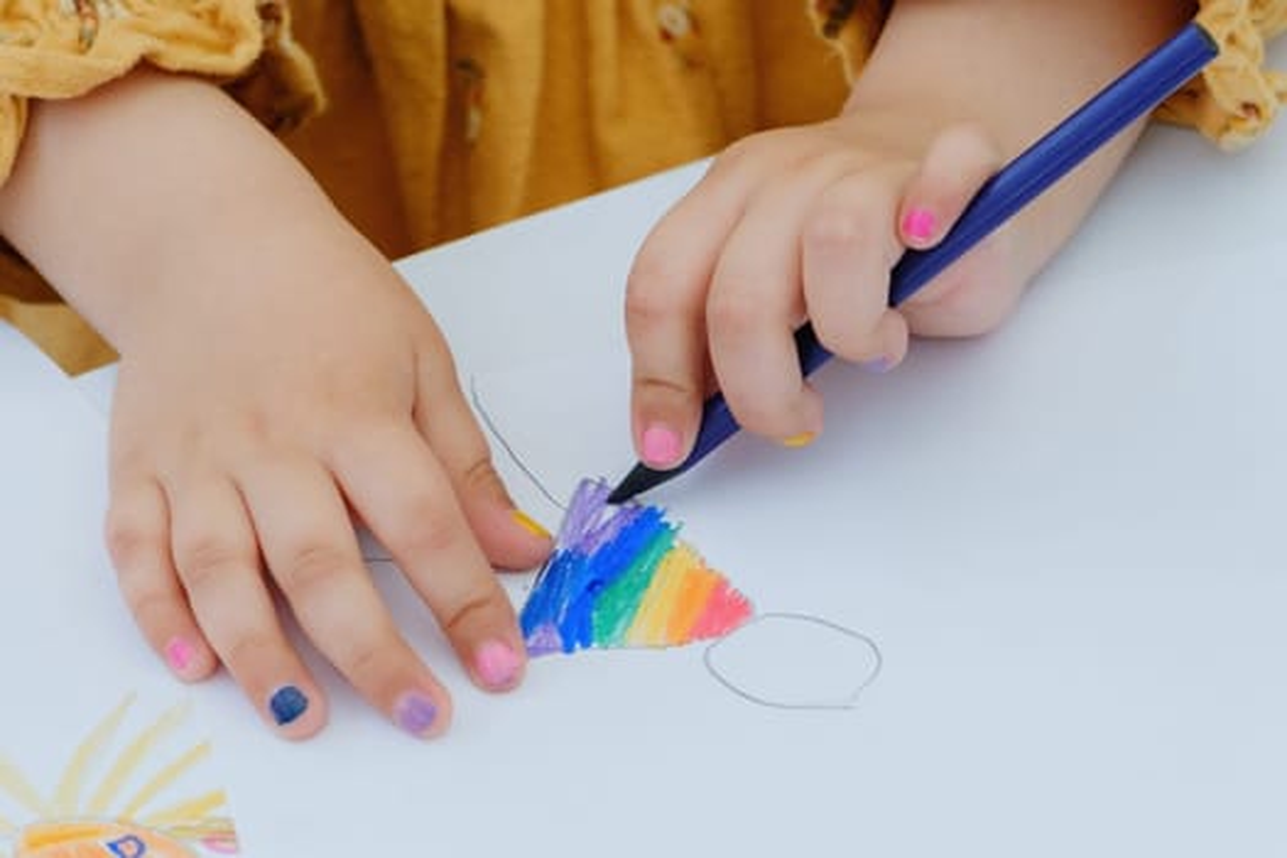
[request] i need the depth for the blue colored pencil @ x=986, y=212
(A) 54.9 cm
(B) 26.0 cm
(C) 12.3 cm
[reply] A
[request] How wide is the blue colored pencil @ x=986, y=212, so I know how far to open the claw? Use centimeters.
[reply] 0.7 cm.
